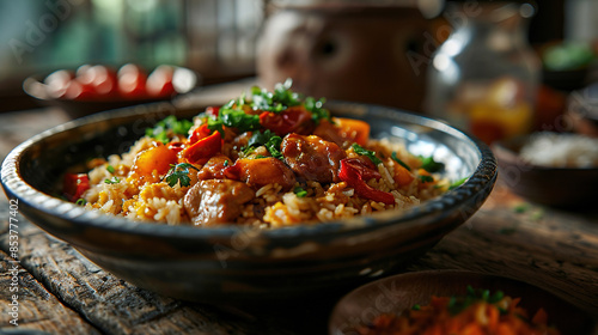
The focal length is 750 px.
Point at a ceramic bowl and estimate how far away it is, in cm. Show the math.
Pixel: (105, 102)
Edge pixels: (25, 92), (196, 86)
Size in pixels = √((196 - 25)² + (92 - 86)²) = 171 px
Physical size ≈ 14.1 cm
Distance = focal length · physical size / size in pixels = 750 · 14.1 / 171 = 61.8 cm
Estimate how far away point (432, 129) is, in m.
0.426
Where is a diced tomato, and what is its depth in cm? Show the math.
Pixel: (287, 121)
Edge pixels: (260, 121), (312, 122)
Size in pixels = √((312 - 260)² + (122 - 121)²) = 52 px
Physical size ≈ 2.7 cm
Distance = focal length · physical size / size in pixels = 750 · 2.7 / 52 = 38.9 cm
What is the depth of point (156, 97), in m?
0.599
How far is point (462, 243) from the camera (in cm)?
40.2
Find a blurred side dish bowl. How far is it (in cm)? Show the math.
Pixel: (109, 86)
Edge pixels: (25, 91), (199, 80)
Size in pixels = √((199 - 25)² + (91 - 80)²) = 174 px
Physical size ≈ 14.8 cm
Distance = focal length · physical size / size in pixels = 750 · 14.8 / 174 = 63.8 cm
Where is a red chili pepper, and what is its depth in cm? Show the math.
Pixel: (360, 178)
Edge pixels: (341, 160), (391, 203)
Size in pixels = √((391 - 341)² + (203 - 160)²) = 66 px
Physical size ≈ 3.1 cm
Distance = focal length · physical size / size in pixels = 750 · 3.1 / 66 = 35.2 cm
